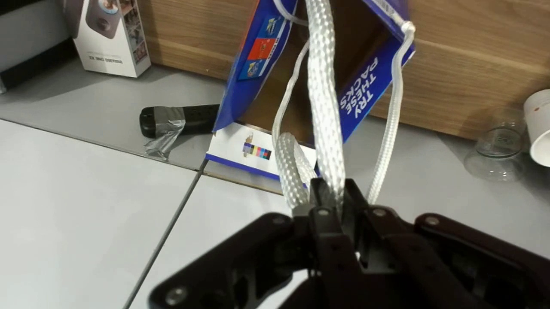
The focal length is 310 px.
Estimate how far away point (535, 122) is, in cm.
50.9
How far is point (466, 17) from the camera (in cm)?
48.1
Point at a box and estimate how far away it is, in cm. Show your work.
Pixel: (104, 20)
Opposite edges: (74, 43), (142, 28)
Size in the image = √((142 - 74)² + (43 - 28)²) = 70 px
True size ≈ 12.9 cm
Distance = focal length × true size / size in the image = 310 × 12.9 / 70 = 57.1 cm
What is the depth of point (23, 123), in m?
0.508
